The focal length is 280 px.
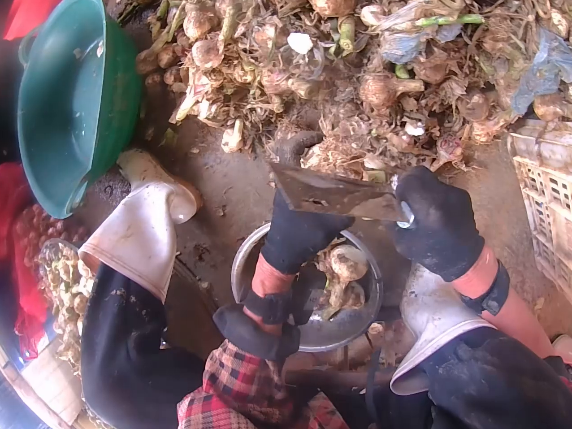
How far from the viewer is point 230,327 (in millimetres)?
268

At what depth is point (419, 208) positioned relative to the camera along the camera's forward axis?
0.702 ft

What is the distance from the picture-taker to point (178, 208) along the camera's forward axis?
1.664ft

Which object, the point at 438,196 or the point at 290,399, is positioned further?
the point at 290,399

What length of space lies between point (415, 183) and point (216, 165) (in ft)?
1.362

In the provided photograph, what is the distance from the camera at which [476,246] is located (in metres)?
0.220

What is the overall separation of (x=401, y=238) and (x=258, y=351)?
0.184 m

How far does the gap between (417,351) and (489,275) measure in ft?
0.388

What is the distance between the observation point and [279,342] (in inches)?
10.73

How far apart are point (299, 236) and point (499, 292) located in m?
0.211

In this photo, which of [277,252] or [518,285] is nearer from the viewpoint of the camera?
[277,252]

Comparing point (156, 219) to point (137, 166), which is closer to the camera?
point (156, 219)

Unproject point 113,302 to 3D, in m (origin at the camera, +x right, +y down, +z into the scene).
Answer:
(-0.247, 0.119, 0.319)

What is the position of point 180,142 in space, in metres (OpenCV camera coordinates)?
(-0.226, -0.152, 0.543)

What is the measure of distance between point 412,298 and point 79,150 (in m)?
0.921

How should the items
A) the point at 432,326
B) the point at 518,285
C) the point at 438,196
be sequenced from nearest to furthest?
the point at 438,196
the point at 432,326
the point at 518,285

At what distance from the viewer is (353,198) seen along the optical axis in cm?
21.5

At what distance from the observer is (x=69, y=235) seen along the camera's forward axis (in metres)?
0.682

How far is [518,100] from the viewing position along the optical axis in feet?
0.728

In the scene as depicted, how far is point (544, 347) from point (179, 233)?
2.323ft

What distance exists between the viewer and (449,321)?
0.252 metres

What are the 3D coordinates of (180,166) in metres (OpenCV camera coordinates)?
(-0.230, -0.103, 0.562)

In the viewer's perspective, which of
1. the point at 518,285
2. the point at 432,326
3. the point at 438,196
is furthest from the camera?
the point at 518,285
